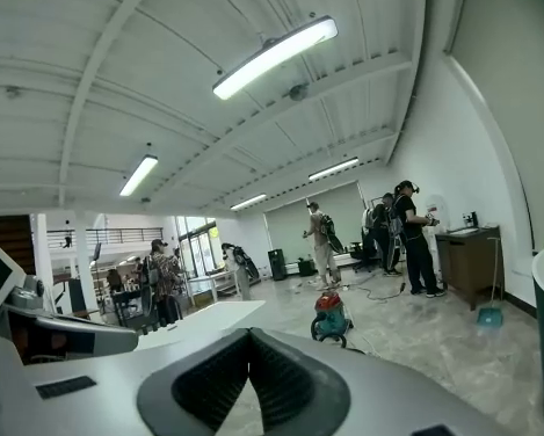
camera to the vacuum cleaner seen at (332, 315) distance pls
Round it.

Roughly 67 inches.

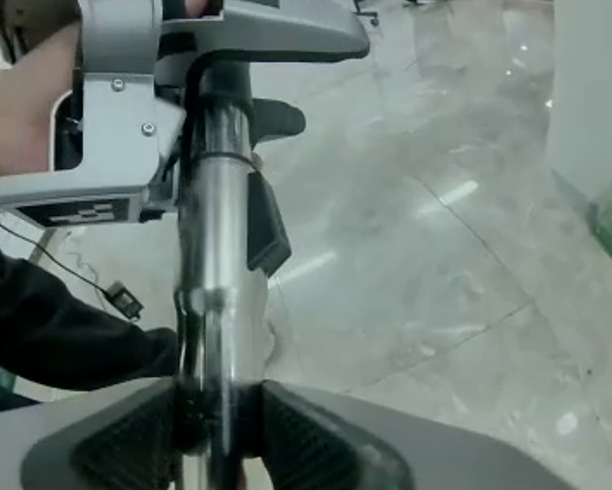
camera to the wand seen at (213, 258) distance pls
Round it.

Roughly 4 inches.

